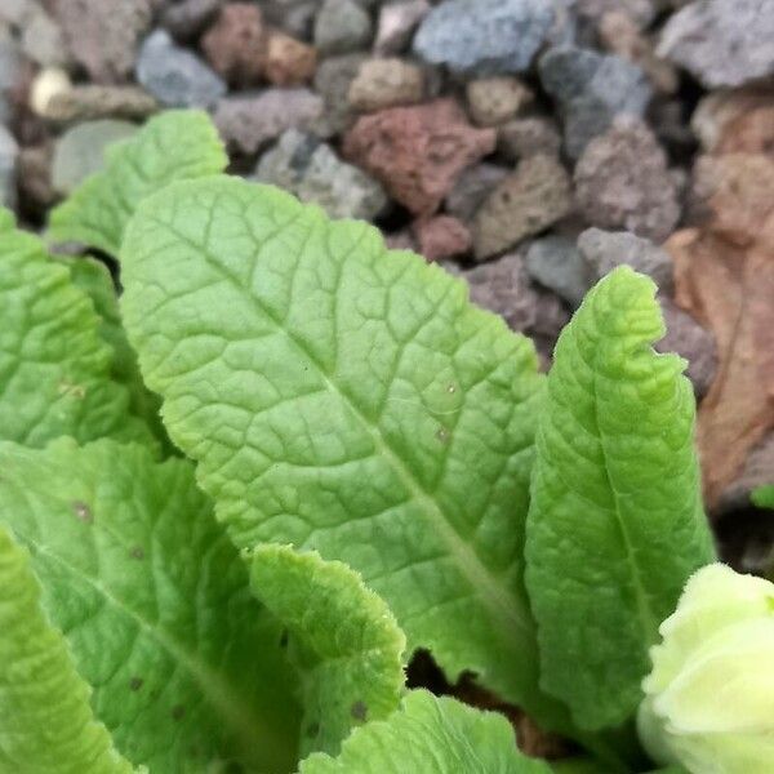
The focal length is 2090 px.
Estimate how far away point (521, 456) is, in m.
0.26
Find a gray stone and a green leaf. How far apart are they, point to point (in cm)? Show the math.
Gray stone: at (320, 177), depth ≈ 29.2 cm
Green leaf: at (346, 410), depth ≈ 24.9 cm
Difference across the image ≈ 3.2 cm
Depth difference = 29.2 - 24.9 = 4.3 cm
Total distance = √(difference across the image² + depth difference²) = √(3.2² + 4.3²) = 5.4 cm
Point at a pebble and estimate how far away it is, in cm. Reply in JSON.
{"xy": [417, 150], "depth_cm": 28.6}
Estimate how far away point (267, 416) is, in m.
0.25
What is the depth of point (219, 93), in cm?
31.0
